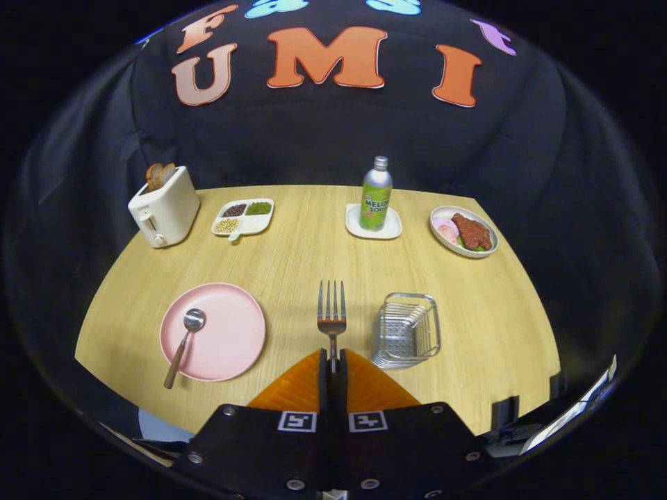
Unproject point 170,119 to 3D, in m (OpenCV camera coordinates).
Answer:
(-0.641, -0.604, 0.570)

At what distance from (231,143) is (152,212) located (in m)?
0.444

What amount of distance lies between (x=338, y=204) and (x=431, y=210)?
0.895 feet

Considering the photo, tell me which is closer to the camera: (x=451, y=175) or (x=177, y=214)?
(x=177, y=214)

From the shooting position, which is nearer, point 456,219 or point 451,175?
point 456,219

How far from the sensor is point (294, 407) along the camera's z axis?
0.232 feet

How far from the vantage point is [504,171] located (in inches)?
24.71

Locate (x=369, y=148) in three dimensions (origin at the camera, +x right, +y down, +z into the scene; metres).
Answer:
(0.116, -0.384, 0.673)

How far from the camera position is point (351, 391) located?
8.5cm

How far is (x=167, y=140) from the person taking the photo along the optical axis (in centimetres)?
64.5

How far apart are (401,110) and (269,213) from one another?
1.773ft

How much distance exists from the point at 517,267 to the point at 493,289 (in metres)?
0.142

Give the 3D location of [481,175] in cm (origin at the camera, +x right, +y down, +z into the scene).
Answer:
(54.9, -32.6, 67.4)

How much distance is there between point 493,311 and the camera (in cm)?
34.7

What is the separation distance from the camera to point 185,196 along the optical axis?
514 millimetres

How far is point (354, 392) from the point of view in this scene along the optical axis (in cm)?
8.4

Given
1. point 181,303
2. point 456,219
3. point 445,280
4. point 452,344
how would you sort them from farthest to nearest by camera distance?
1. point 456,219
2. point 445,280
3. point 181,303
4. point 452,344

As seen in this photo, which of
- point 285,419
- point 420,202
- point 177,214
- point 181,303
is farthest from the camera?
point 420,202

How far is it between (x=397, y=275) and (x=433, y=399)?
0.271 meters

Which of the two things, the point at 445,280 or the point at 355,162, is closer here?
the point at 445,280

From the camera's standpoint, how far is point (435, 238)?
51.4cm

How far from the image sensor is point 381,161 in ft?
1.341

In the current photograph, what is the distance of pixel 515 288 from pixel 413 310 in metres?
0.295
